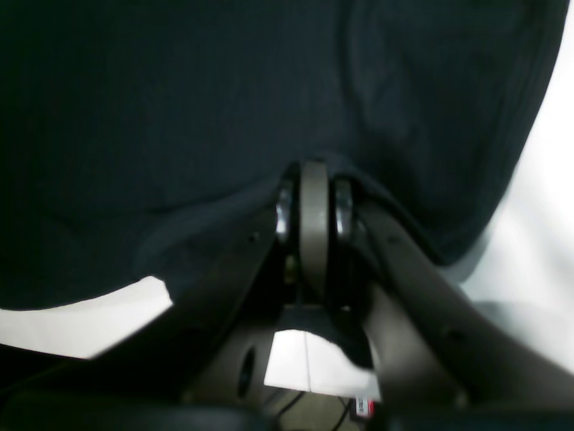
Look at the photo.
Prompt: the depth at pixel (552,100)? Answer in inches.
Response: 6.0 inches

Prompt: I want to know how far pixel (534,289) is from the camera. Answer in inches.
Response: 6.4 inches

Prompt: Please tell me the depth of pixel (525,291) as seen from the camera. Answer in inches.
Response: 6.5 inches

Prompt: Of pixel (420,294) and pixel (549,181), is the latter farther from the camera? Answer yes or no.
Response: yes

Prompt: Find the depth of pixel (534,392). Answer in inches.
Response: 1.7 inches

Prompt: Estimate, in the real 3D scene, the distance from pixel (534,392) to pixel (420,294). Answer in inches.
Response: 0.9 inches

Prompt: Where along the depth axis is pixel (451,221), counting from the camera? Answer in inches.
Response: 6.5 inches

